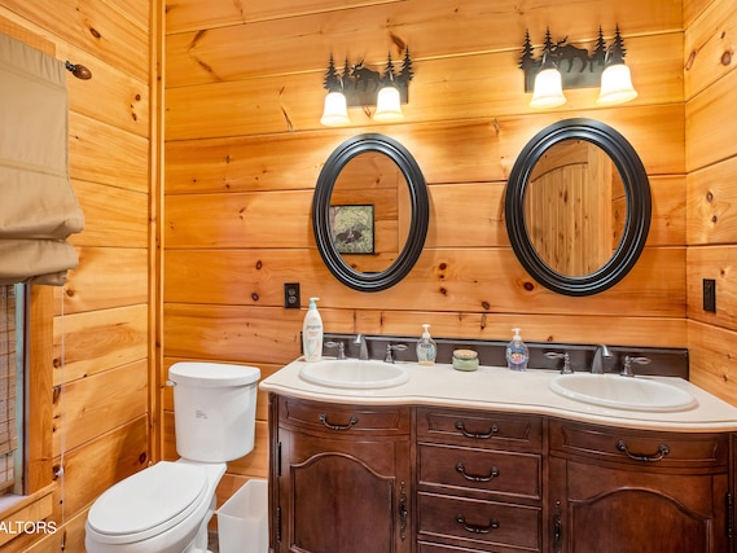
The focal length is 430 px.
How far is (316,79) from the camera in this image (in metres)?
2.05

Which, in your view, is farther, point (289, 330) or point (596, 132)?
point (289, 330)

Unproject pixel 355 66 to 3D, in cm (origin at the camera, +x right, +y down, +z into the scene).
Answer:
(-6, -97, 199)

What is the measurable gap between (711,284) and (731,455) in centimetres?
59

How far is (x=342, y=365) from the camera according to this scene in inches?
74.8

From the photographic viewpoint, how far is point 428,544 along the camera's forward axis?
57.4 inches

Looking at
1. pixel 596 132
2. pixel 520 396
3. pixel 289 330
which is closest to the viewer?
pixel 520 396

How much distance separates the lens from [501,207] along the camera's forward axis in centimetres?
187

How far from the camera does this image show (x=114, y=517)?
137cm

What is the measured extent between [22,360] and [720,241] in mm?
2479

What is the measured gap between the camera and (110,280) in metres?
1.89

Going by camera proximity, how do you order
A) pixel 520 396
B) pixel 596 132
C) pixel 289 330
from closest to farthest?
pixel 520 396
pixel 596 132
pixel 289 330

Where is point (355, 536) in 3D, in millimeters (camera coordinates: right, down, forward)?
(-47, 913, 1510)

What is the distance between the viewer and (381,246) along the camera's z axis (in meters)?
1.96

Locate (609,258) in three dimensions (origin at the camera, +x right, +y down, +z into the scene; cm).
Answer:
(97, -7, 177)

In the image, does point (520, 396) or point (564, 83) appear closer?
point (520, 396)

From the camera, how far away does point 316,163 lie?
6.67 ft

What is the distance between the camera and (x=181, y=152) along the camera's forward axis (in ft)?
7.14

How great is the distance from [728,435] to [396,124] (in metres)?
1.62

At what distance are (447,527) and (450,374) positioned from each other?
534 millimetres

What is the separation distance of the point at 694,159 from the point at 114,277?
2.44m

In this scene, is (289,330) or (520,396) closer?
(520,396)

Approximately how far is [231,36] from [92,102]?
29.7 inches
